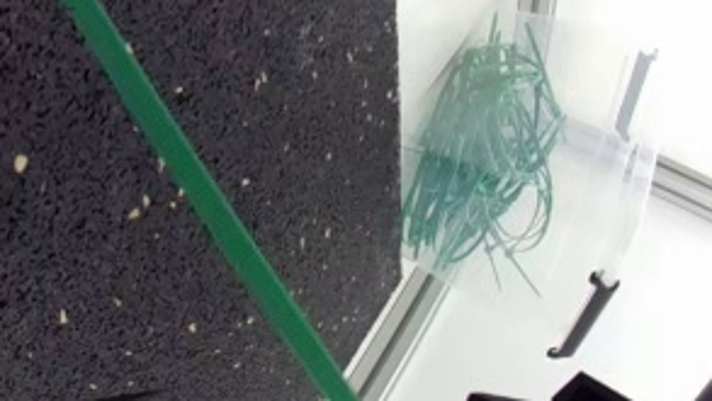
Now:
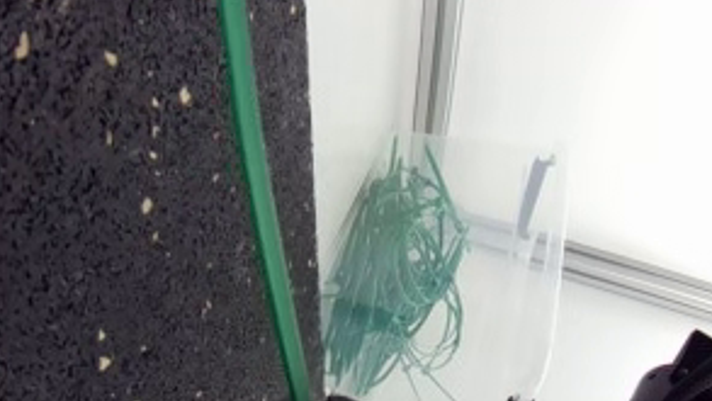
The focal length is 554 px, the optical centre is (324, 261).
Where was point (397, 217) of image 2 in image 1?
[493, 82]
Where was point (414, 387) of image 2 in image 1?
[495, 271]
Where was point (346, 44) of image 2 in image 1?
out of view
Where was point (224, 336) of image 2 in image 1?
[283, 132]
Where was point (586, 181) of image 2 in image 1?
[693, 99]
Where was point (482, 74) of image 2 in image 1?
out of view
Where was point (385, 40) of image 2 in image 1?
out of view
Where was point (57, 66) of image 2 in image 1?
out of view
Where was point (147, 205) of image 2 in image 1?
out of view
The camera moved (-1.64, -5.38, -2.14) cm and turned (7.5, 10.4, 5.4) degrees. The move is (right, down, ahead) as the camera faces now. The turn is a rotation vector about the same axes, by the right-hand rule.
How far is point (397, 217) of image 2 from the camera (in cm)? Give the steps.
Same point in image 1: (493, 82)
Lens distortion: too large to triangulate
Estimated depth ≈ 45.5 cm
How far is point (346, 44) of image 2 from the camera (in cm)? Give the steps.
Same point in image 1: out of view, so can't triangulate
Estimated depth ≈ 32.7 cm
